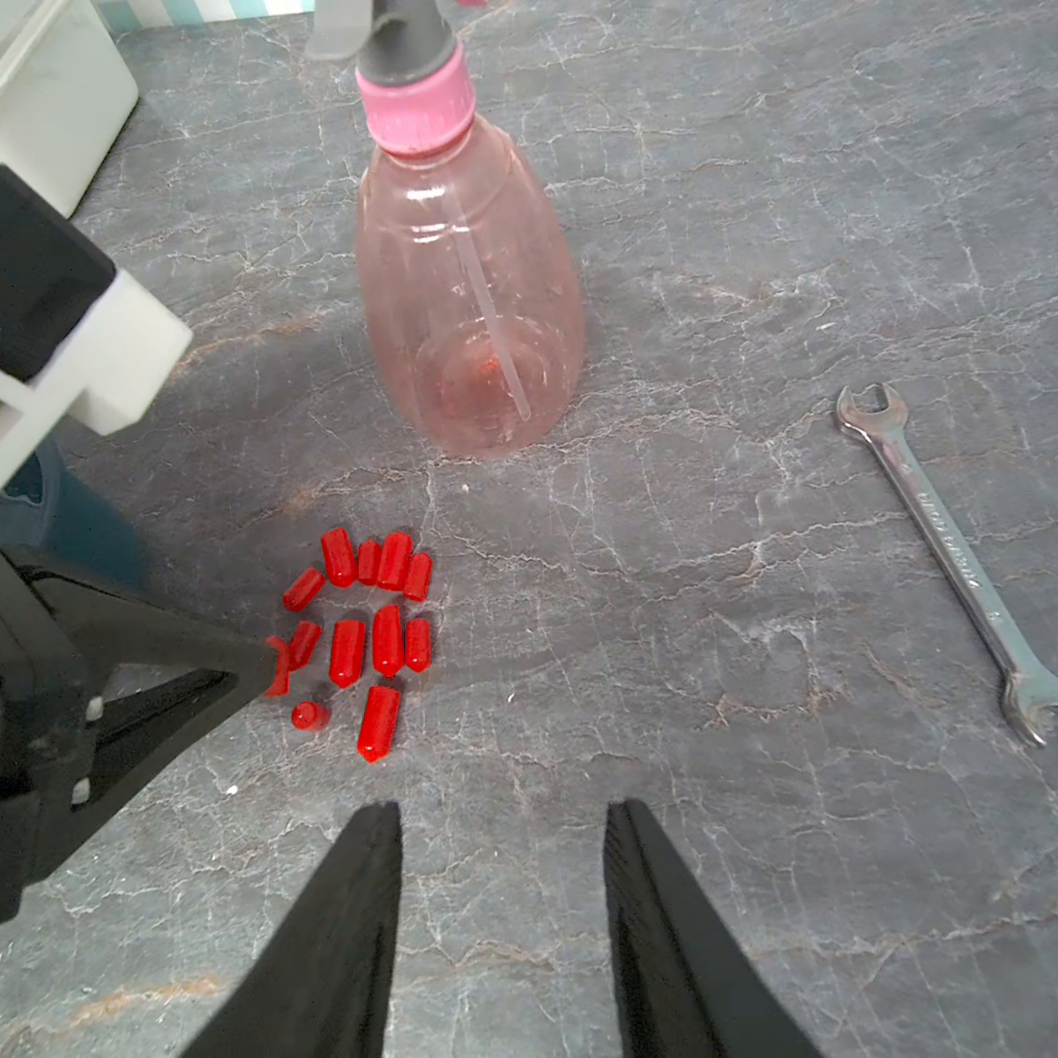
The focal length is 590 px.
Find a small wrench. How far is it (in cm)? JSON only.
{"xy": [1033, 696], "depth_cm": 19.3}
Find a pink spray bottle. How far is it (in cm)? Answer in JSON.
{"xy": [469, 280], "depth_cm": 19.3}
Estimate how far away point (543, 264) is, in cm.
20.3
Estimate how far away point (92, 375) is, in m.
0.130
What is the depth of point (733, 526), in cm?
23.6
